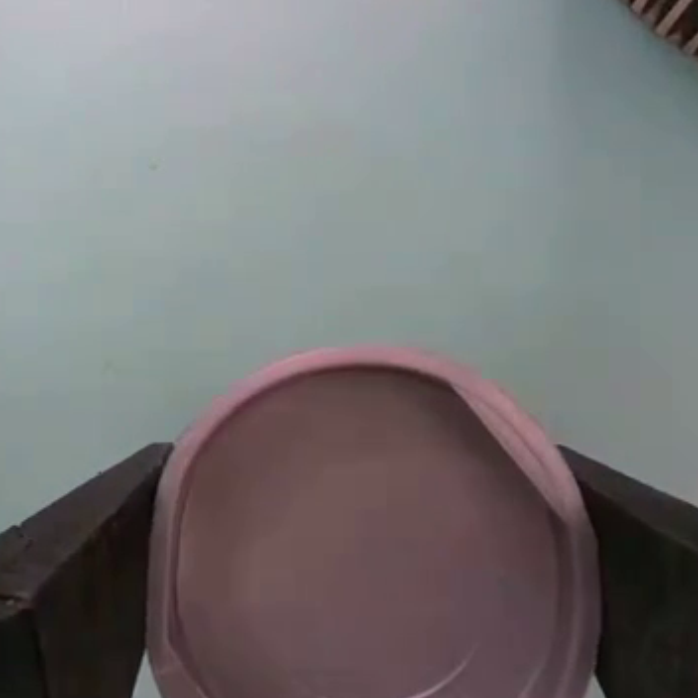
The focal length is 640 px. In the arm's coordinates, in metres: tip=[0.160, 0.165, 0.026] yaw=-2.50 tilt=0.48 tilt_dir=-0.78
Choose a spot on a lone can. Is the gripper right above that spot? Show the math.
Lone can: pixel (369, 534)
Where the gripper would land: (356, 473)
Error right in the image ≈ 0.002 m
Error up in the image ≈ -0.008 m
Image right, in the arm's axes = (cos(yaw), sin(yaw)) = (cos(-2.50), sin(-2.50)) = (-0.801, -0.598)
Image up, in the arm's axes = (-sin(yaw), cos(yaw)) = (0.598, -0.801)
Move = error right × image right + error up × image up = 0.002 × (-0.801, -0.598) + (-0.008) × (0.598, -0.801) = (-0.006, 0.005) m
New position = tip + move = (0.160, 0.165) + (-0.006, 0.005) = (0.154, 0.170) m
Length of the move = √((-0.006)² + 0.005²) = 0.008 m
Lined up (within 0.02 m)? 0.008 < 0.02, so yes
